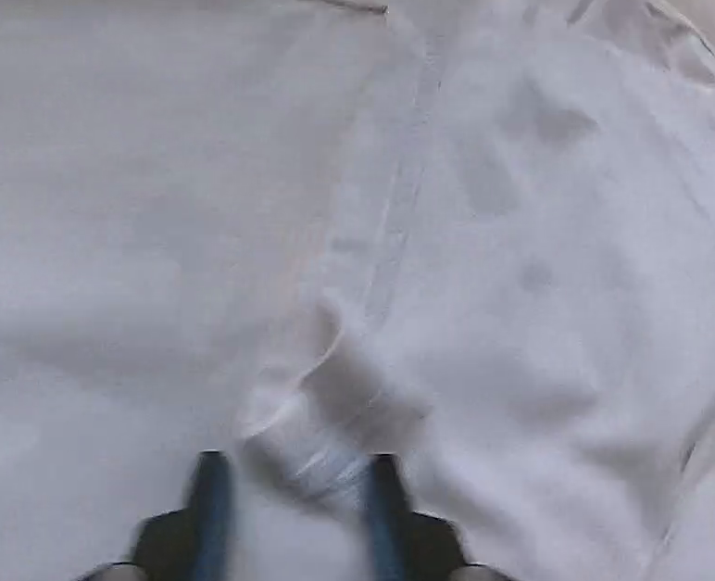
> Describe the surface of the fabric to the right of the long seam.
It is pale and plain in colour, with soft wrinkles and some greyish darker patches.
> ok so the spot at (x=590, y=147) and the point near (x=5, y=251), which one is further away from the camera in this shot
the spot at (x=590, y=147)
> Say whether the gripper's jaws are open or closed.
Open
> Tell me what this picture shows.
A blurry close-up shows the two dark jaws of a gripper over pale, wrinkled fabric with a seam and a raised fold between the jaws.
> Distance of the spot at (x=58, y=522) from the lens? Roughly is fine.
9 cm
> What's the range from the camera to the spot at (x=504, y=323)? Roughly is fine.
13 cm
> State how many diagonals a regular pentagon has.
A regular pentagon has five diagonals.
